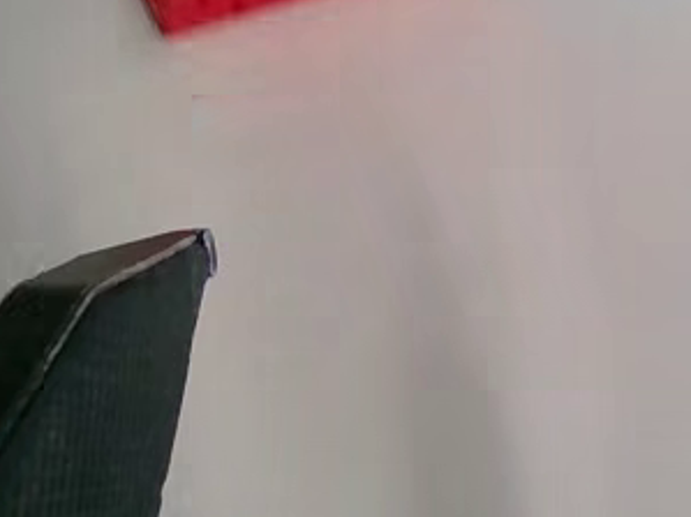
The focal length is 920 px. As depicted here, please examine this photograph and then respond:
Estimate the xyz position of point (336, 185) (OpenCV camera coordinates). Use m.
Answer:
(-0.002, -0.015, 0.186)

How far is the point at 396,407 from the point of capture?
6.85 inches

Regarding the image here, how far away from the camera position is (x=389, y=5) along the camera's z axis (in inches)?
7.94

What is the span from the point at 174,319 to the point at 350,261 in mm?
90

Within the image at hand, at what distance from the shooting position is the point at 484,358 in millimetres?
180

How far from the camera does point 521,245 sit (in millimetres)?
188

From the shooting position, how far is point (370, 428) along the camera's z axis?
172 millimetres

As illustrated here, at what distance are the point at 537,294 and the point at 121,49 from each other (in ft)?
0.321

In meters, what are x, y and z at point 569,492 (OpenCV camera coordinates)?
(0.043, 0.045, 0.173)

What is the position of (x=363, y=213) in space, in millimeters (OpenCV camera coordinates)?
(4, -9, 185)

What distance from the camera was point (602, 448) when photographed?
0.176m

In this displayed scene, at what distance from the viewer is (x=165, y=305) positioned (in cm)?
9.1

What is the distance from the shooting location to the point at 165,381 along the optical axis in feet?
0.299

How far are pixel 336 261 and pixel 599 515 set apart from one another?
7.1 centimetres

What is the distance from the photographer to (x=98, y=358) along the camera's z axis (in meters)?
0.075
